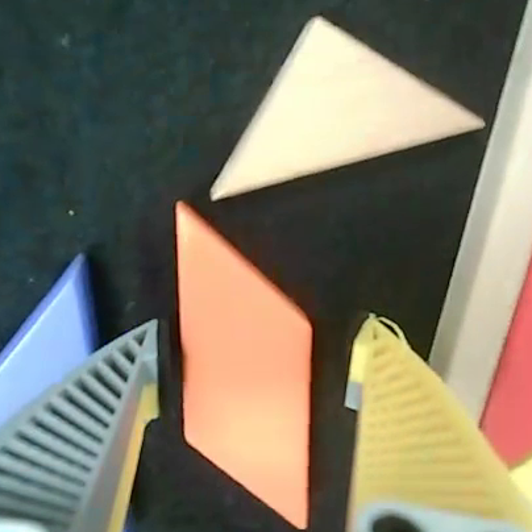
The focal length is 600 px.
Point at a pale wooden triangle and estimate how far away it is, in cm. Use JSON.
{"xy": [341, 111], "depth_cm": 10.7}
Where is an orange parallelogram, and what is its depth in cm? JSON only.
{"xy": [242, 361], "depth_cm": 12.0}
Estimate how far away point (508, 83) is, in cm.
10.7
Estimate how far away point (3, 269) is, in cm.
11.7
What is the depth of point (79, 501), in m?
0.081
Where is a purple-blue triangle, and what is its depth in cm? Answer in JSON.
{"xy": [32, 354], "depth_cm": 11.7}
